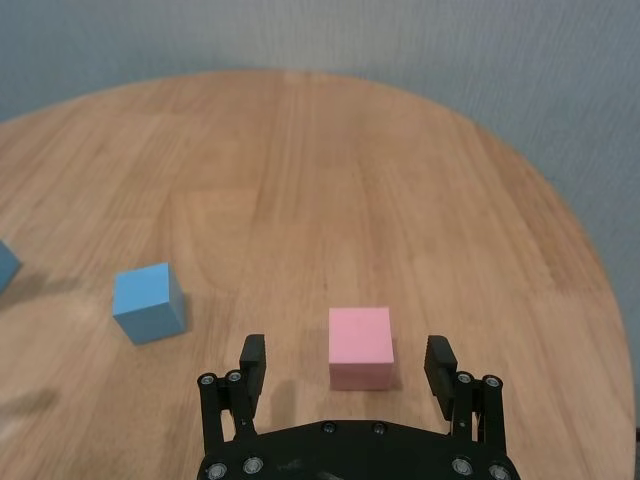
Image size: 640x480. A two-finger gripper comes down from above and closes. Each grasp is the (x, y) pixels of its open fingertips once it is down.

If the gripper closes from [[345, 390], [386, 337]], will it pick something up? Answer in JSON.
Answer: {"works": false, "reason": "too_narrow"}

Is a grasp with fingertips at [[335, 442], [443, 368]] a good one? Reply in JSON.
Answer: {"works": false, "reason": "slips"}

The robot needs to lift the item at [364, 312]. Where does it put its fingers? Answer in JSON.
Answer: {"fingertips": [[309, 358], [409, 357]]}

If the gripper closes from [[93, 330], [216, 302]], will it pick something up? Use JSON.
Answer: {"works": true}

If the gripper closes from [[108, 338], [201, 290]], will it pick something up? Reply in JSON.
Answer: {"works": true}

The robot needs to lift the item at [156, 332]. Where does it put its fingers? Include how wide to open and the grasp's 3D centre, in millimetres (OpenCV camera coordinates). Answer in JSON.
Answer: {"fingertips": [[110, 322], [200, 299]], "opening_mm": 53, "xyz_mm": [-97, 41, 233]}

